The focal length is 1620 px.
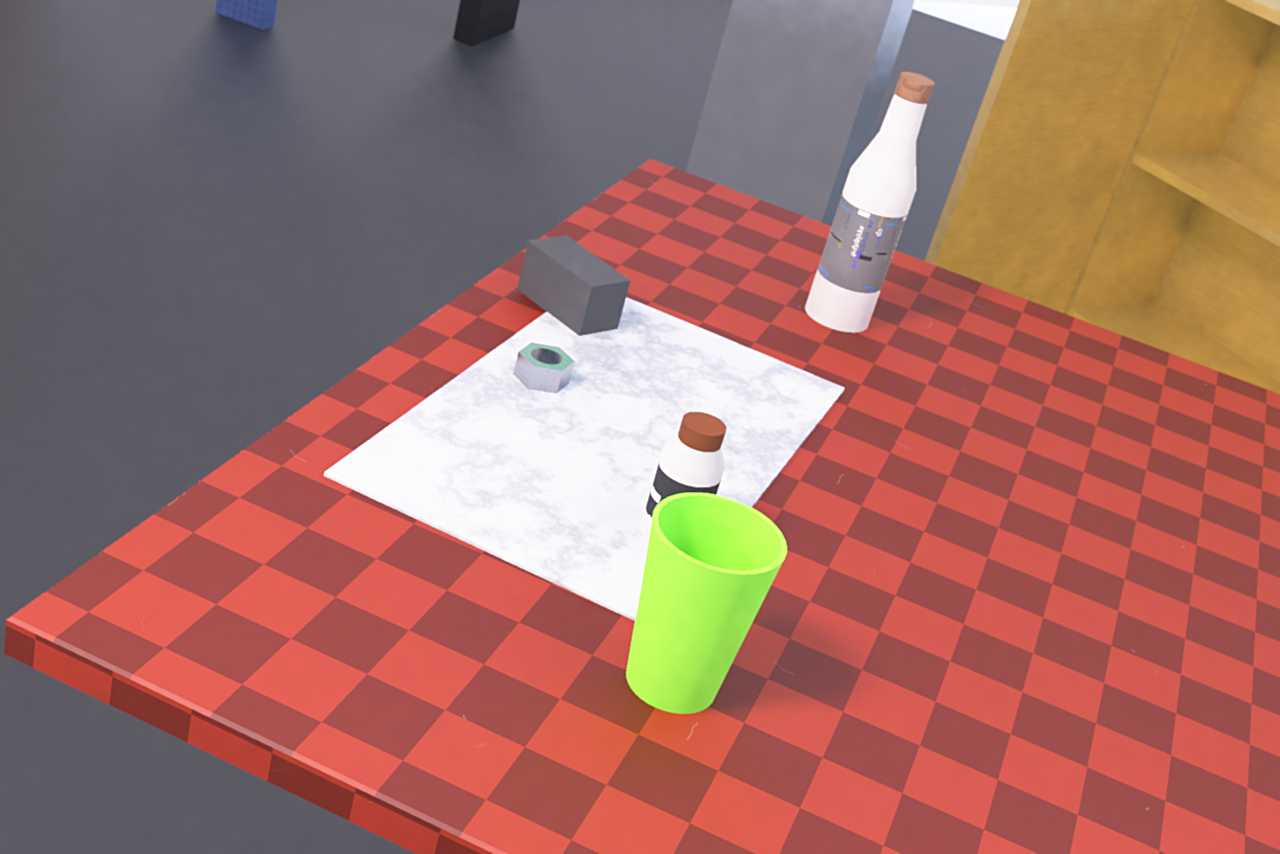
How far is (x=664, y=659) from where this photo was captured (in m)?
0.918

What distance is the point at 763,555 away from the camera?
3.056 feet

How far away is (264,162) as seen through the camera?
306.0cm

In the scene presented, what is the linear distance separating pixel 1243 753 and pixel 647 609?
0.420 m

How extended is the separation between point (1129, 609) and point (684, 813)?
0.450m

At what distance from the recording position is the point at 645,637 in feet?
3.026

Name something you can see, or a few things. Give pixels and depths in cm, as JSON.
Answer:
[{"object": "bottle", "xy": [871, 215], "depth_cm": 140.7}, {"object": "nut", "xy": [543, 367], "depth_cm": 121.3}]

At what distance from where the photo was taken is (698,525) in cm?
94.5

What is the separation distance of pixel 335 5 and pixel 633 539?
3199mm

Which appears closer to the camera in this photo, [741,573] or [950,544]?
[741,573]

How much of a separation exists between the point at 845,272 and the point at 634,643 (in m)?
0.593

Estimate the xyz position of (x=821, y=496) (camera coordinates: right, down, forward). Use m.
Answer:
(0.134, 0.051, 1.195)

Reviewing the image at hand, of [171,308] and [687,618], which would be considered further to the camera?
[171,308]

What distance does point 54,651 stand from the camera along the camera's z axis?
2.843 feet

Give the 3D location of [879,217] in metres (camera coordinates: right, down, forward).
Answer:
(0.209, -0.182, 1.407)

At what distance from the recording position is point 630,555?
1062 millimetres

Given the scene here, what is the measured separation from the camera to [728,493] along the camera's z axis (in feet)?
3.810

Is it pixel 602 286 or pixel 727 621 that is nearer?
pixel 727 621
